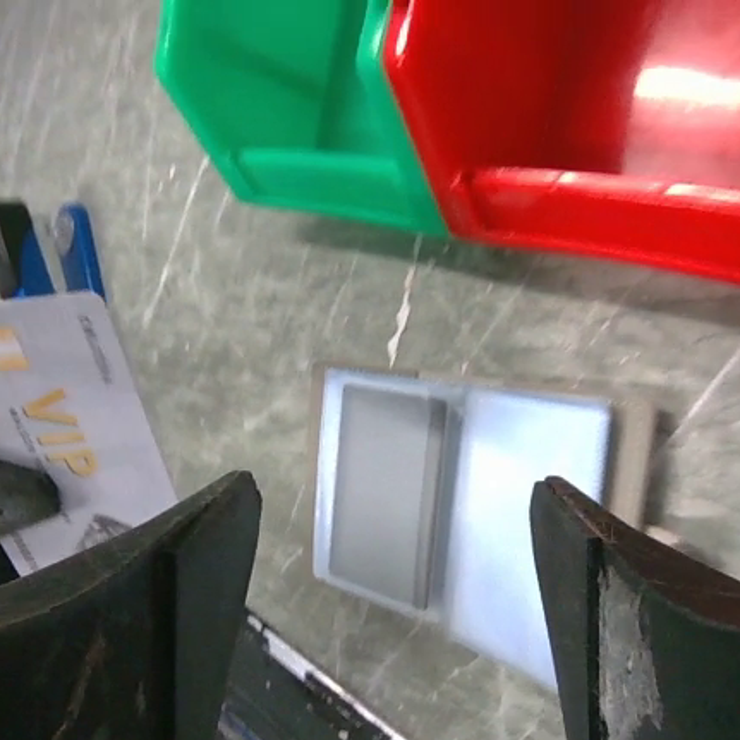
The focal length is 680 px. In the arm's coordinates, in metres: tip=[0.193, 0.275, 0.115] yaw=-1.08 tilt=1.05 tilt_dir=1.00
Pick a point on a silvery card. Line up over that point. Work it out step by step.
Silvery card: pixel (30, 412)
Going straight down, the gripper lands at: (592, 455)
Offset right in the image ≈ -0.082 m
Offset up in the image ≈ 0.014 m
Image right, in the arm's axes = (cos(yaw), sin(yaw)) = (cos(-1.08), sin(-1.08)) = (0.471, -0.882)
Image up, in the arm's axes = (-sin(yaw), cos(yaw)) = (0.882, 0.471)
Move = offset right × image right + offset up × image up = -0.082 × (0.471, -0.882) + 0.014 × (0.882, 0.471) = (-0.026, 0.079) m
New position = tip + move = (0.193, 0.275) + (-0.026, 0.079) = (0.167, 0.354) m
Length of the move = √((-0.026)² + 0.079²) = 0.083 m
Already lined up (within 0.02 m)? 0.083 ≥ 0.02, so no
